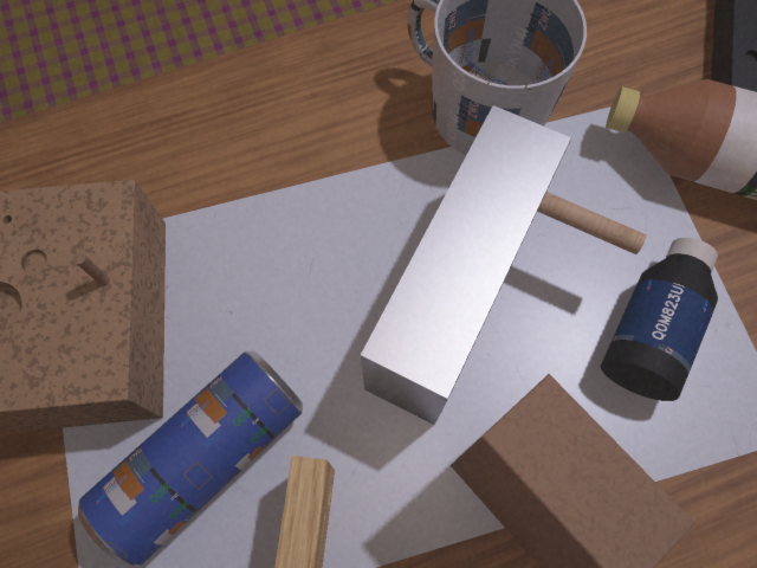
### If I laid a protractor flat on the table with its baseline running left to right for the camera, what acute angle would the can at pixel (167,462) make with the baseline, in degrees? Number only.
44

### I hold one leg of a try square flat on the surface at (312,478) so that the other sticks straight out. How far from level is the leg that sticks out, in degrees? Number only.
90

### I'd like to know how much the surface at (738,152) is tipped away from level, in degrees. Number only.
49

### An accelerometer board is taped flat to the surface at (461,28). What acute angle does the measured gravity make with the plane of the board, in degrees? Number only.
3

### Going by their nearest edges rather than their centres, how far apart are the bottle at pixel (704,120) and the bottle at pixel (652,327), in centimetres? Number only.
5

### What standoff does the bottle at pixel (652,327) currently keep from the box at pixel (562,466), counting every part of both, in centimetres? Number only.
7

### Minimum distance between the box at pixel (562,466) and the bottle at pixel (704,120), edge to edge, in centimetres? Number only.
21

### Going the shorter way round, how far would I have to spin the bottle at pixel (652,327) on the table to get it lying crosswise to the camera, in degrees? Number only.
61

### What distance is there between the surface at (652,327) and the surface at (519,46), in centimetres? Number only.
24

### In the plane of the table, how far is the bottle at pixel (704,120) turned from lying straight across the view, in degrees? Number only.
19

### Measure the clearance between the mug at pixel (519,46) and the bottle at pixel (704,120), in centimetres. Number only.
4

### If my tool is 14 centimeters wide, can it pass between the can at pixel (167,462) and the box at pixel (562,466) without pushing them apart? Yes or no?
No

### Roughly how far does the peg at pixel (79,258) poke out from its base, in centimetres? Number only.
4

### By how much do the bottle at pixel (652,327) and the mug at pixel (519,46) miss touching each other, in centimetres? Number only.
12

